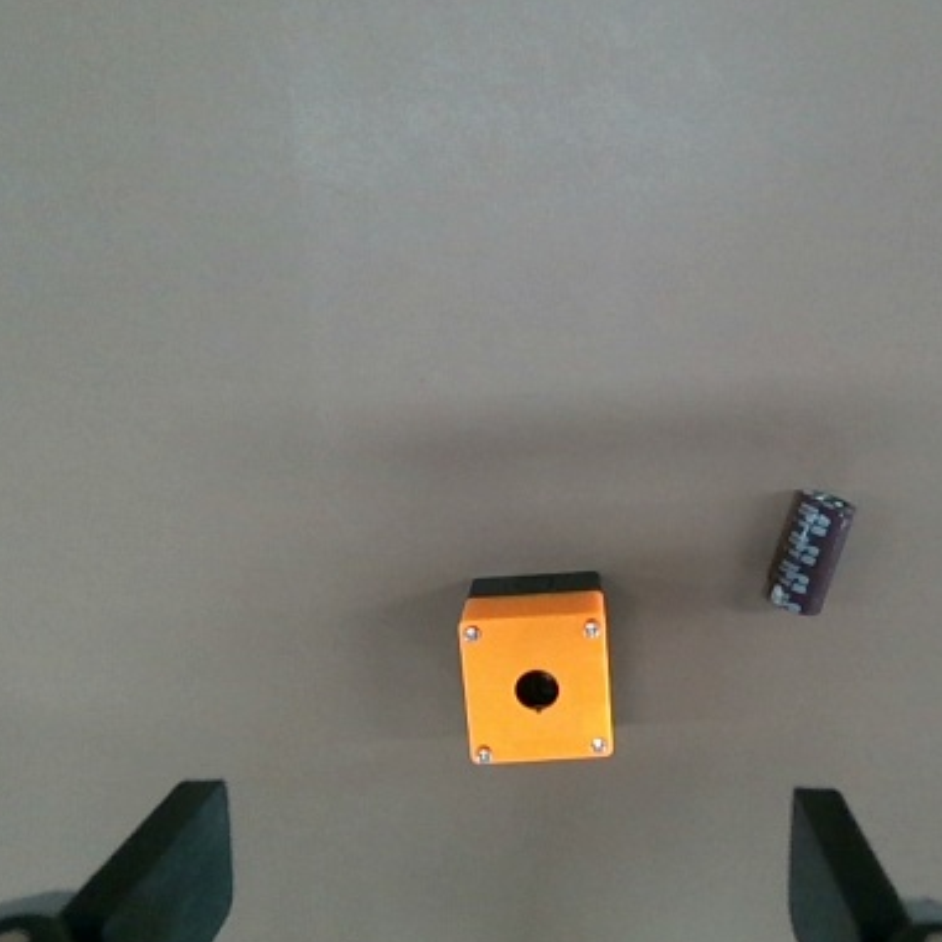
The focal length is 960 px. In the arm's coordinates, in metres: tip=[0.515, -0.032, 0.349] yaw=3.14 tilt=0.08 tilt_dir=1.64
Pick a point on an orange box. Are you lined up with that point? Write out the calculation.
Orange box: at (535, 631)
Going straight down, the gripper lands at: (551, 447)
Gap right in the picture ≈ -0.009 m
Gap up in the picture ≈ -0.081 m
Picture right, in the arm's axes = (cos(yaw), sin(yaw)) = (cos(3.14), sin(3.14)) = (-1.000, 0.002)
Picture up, in the arm's axes = (-sin(yaw), cos(yaw)) = (-0.002, -1.000)
Move = gap right × picture right + gap up × picture up = -0.009 × (-1.000, 0.002) + (-0.081) × (-0.002, -1.000) = (0.009, 0.081) m
Target = tip + move = (0.515, -0.032) + (0.009, 0.081) = (0.524, 0.049) m
Distance to move = √(0.009² + 0.081²) = 0.081 m
Lined up (within 0.02 m)? 0.081 ≥ 0.02, so no
